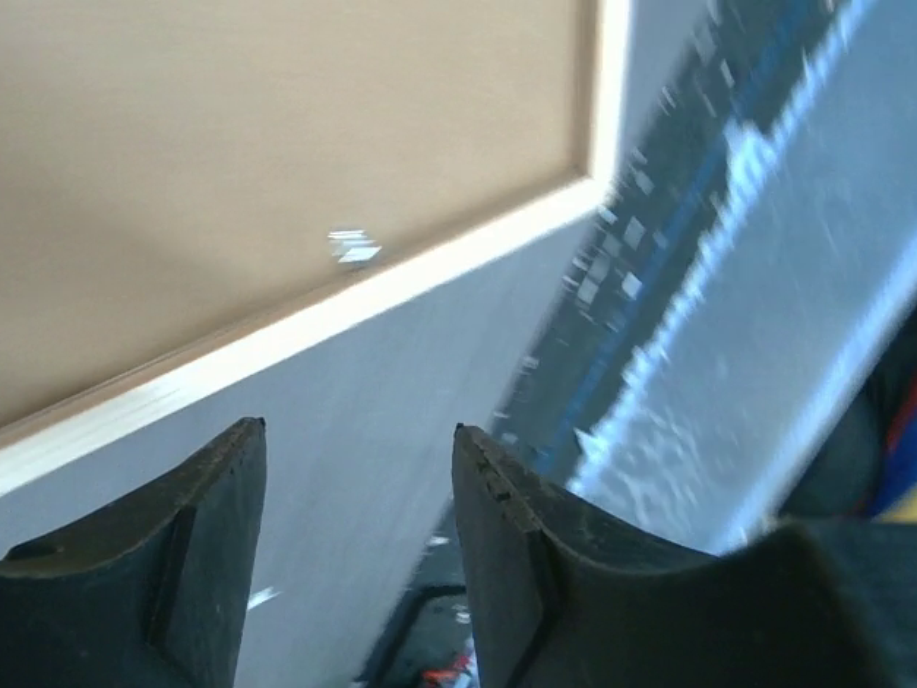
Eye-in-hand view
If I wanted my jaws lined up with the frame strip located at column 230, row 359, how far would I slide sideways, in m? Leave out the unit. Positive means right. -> -0.043
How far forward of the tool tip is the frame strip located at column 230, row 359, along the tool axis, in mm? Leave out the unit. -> 54
